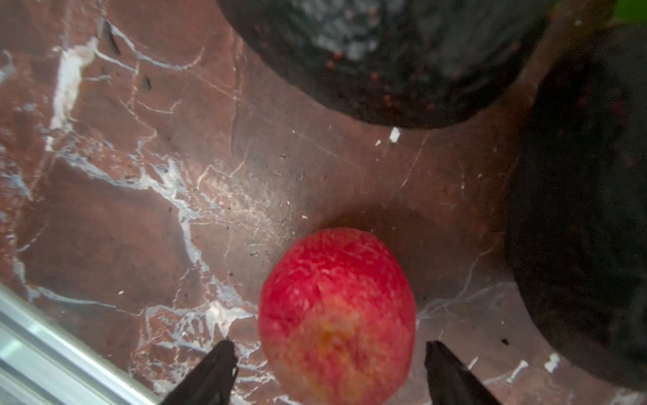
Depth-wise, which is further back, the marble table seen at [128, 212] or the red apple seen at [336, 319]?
the marble table
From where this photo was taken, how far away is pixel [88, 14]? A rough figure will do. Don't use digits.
one hundred six millimetres
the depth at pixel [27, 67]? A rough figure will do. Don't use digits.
one hundred fourteen millimetres
